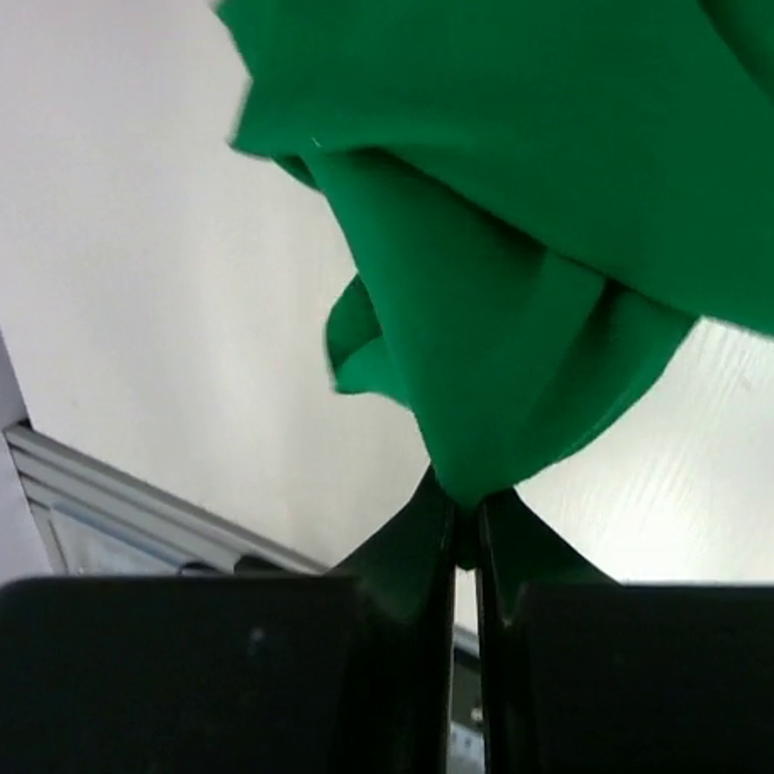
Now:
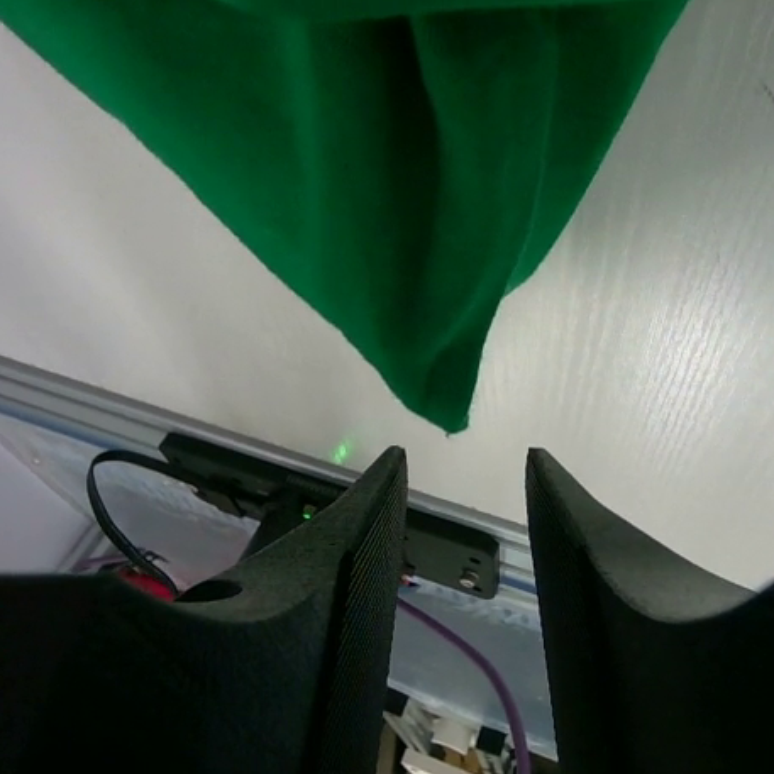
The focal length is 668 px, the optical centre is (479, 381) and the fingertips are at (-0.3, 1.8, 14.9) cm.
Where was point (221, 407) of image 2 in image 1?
[307, 533]
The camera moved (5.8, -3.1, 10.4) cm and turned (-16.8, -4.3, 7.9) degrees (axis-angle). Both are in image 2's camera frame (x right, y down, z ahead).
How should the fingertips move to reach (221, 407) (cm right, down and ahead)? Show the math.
In image 1: (307, 533)
Lens distortion: small
Without the rotation = (307, 533) rotated by (16.8, 4.3, -7.9) degrees = (372, 352)
Shift in x = 372 − 221 = 151 px
Pixels from centre = 372 − 479 = -107 px
Depth = (focal length × move right − pixels from centre × move ahead) ÷ shift = (668 × 5.8 − (-107) × 10.4) ÷ 151 = (3874.4 − (-1112.8)) ÷ 151 = 4987.2 ÷ 151 = 33.0 cm
Right of the camera = (x − centre x) × depth ÷ focal length = (221 − 479) × 33.0 ÷ 668 = -12.7 cm
Down from the camera = (y − centre y) × depth ÷ focal length = (407 − 381) × 33.0 ÷ 668 = 1.3 cm
From the fingertips = (right, down, depth) − fingertips = (-12.7, 1.3, 33.0) − (-0.3, 1.8, 14.9) = (-12.4, -0.5, 18.1) cm
Between the fingers? no
